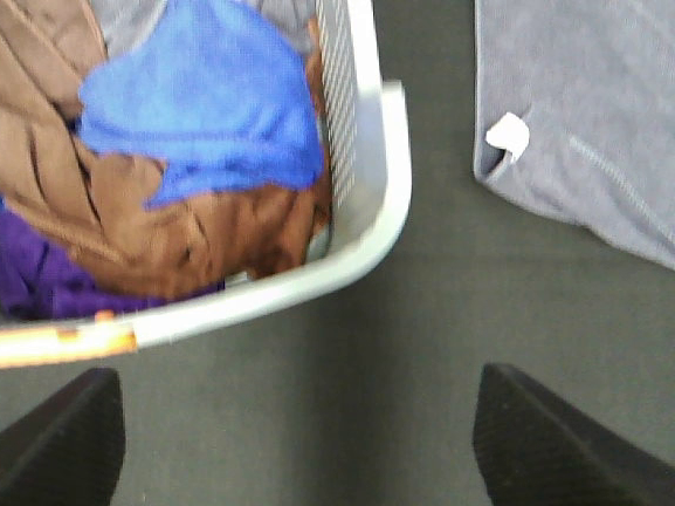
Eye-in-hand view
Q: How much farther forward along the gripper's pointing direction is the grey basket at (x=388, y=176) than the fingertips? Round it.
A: About 0.13 m along the axis.
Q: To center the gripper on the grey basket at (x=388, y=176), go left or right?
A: The grey basket at (x=388, y=176)? right.
